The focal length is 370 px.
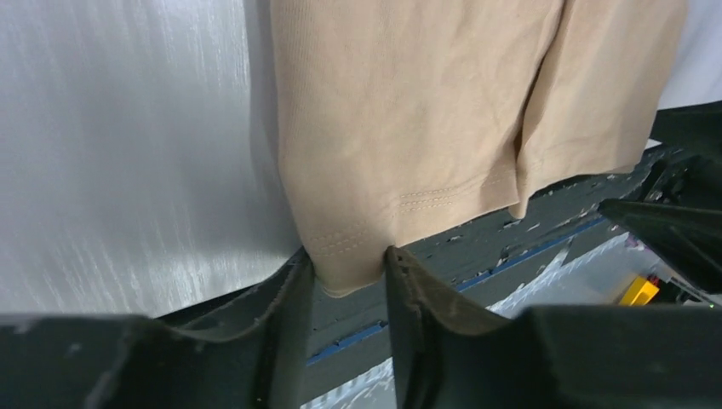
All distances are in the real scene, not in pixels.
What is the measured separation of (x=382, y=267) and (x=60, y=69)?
0.121 meters

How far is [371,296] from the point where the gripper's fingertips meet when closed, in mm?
54

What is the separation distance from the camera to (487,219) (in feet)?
0.710

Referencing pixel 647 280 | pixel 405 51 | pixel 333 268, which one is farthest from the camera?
pixel 647 280

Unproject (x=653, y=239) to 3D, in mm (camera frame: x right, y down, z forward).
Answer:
(182, 21, 226)

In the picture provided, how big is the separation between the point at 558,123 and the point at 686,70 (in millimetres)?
146

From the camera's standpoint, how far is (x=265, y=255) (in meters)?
0.137

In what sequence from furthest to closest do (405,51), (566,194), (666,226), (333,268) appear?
(566,194)
(666,226)
(333,268)
(405,51)

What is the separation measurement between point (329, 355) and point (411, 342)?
125 millimetres

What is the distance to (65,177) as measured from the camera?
0.287ft

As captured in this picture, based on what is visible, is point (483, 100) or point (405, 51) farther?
point (483, 100)

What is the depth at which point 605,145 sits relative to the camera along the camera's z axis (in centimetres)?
23.6

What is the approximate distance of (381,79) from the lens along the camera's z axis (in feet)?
0.399

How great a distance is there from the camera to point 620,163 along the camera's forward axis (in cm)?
25.0

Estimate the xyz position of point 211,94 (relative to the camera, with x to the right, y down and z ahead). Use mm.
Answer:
(-39, -29, 95)

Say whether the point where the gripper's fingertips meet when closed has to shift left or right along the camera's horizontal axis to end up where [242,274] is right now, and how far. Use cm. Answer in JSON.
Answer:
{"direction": "left", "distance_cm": 4.1}

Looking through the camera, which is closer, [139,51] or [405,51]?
[139,51]

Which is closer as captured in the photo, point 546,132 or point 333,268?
point 333,268

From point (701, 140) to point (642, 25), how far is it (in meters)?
0.101

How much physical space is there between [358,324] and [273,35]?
0.154 m

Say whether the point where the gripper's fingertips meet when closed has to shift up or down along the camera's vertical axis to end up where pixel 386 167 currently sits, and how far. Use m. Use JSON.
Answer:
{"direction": "up", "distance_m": 0.033}

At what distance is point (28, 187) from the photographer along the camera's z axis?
0.277ft

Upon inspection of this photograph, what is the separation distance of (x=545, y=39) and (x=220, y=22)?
13.5 centimetres

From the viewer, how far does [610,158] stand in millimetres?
245

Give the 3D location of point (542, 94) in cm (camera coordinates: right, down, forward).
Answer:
(8.5, -5.2, 17.0)

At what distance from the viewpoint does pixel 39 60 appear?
73 mm

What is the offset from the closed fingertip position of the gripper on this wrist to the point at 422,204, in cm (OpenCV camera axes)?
(3.1, -1.9, 1.5)
